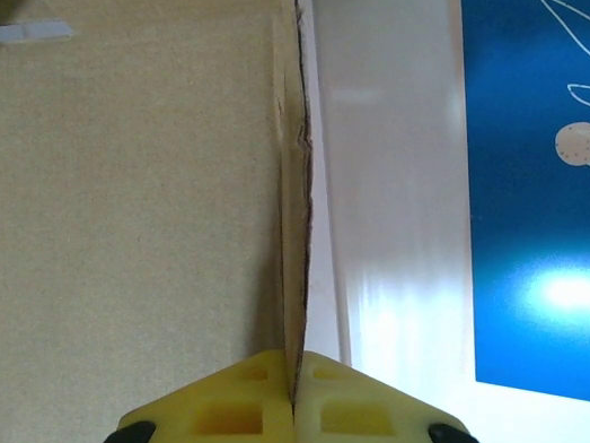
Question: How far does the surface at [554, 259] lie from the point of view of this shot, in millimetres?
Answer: About 400 mm from the camera.

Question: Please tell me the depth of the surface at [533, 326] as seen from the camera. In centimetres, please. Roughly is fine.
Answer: The depth is 42 cm.

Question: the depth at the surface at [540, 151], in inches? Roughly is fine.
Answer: Close to 15 in.

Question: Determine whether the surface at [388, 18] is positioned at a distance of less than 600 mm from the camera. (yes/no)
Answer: yes

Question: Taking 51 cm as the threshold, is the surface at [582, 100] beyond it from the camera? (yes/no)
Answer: no

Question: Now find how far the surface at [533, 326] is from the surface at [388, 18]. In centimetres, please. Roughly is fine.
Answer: ~33 cm

